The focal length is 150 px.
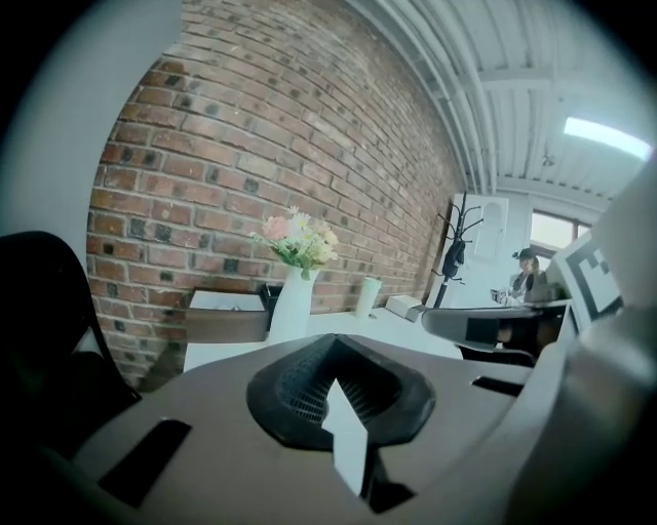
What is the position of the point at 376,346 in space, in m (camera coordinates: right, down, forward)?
(0.028, 0.053, 0.086)

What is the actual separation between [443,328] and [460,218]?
138.8 cm

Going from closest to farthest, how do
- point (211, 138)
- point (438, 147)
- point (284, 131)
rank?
point (211, 138) < point (284, 131) < point (438, 147)

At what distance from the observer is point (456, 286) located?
119.5 cm

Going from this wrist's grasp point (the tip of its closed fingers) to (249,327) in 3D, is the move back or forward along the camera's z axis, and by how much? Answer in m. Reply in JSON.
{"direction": "forward", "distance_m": 0.239}

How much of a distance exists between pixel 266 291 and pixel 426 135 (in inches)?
55.96

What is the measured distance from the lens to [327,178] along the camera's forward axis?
0.51 meters

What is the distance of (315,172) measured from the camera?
18.95 inches

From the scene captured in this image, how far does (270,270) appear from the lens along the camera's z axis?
48.2cm

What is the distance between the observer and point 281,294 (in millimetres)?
353

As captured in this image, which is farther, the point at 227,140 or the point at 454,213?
the point at 454,213

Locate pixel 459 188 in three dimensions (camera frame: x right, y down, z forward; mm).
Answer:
(1719, -970, 1595)

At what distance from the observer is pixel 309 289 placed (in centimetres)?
35.6

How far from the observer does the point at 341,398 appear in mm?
271

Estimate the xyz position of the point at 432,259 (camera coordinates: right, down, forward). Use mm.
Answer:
(1027, -9, 1388)

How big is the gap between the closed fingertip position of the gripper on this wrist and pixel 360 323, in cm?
60.1

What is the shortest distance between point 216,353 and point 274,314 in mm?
170

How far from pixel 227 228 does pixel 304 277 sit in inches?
10.55

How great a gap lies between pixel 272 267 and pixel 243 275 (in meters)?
0.09

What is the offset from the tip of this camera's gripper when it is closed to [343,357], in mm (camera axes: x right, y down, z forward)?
(1, 12, -16)

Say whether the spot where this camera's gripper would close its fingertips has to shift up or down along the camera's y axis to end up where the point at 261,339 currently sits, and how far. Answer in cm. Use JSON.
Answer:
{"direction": "down", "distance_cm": 16.2}

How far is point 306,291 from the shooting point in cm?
35.1

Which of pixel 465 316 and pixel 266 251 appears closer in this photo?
pixel 465 316

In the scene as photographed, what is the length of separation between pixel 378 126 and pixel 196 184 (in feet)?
2.52

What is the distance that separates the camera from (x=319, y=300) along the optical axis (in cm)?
64.0

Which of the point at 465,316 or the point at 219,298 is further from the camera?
the point at 219,298

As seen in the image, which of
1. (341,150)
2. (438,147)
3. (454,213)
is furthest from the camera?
(454,213)
